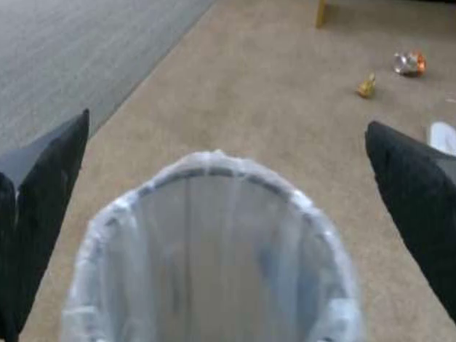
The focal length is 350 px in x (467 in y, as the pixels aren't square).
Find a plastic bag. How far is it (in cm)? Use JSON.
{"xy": [214, 263], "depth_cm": 43.6}
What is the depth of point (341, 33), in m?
1.556
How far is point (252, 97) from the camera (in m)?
1.131
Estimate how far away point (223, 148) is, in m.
0.928
